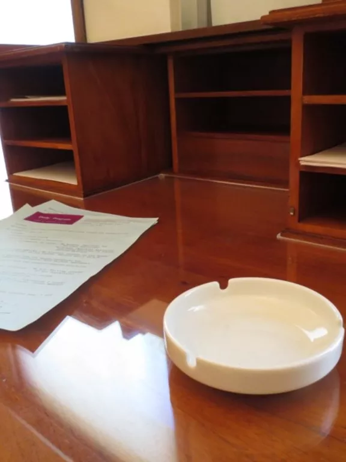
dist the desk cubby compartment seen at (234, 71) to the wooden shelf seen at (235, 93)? Best guess: 269 millimeters.
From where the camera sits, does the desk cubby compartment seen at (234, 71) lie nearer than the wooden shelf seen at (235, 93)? No.
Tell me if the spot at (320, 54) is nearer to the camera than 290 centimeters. Yes.
